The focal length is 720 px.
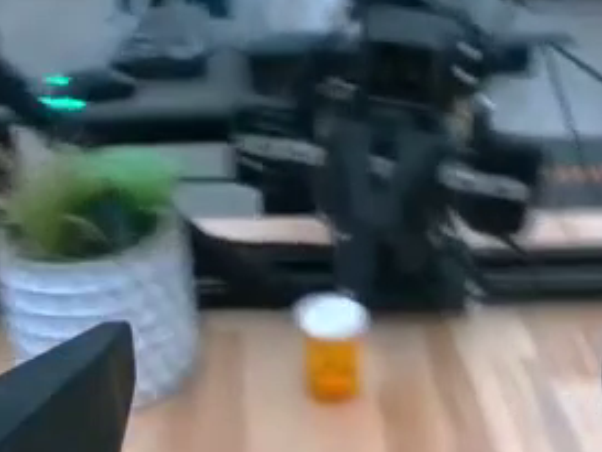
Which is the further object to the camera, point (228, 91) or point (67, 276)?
point (228, 91)

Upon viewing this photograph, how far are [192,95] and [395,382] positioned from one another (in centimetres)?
57.9

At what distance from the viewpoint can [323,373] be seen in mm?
505

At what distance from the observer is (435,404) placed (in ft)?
1.677

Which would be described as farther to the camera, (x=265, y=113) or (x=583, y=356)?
(x=583, y=356)

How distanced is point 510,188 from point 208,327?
0.952 ft

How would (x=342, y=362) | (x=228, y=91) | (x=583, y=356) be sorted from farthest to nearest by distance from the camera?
(x=228, y=91)
(x=583, y=356)
(x=342, y=362)

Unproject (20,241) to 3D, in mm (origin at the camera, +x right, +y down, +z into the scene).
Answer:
(-188, 11, 479)

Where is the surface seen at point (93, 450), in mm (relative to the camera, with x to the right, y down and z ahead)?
(-26, 29, 90)

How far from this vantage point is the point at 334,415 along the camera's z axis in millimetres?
505

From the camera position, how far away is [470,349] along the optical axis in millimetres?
569

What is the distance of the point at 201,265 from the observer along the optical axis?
613 mm

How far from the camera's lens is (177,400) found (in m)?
0.524

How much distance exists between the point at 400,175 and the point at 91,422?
1.118ft

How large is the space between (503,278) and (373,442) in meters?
0.225

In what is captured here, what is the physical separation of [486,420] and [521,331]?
0.386 ft

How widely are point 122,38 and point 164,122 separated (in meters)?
0.299

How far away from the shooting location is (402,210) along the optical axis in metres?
0.411

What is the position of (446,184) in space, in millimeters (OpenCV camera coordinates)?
(89, -25, 436)

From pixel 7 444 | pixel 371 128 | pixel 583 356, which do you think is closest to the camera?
pixel 7 444

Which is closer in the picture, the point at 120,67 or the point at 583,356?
the point at 583,356

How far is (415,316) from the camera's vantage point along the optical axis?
0.614 m

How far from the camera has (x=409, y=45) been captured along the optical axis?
42.6 cm
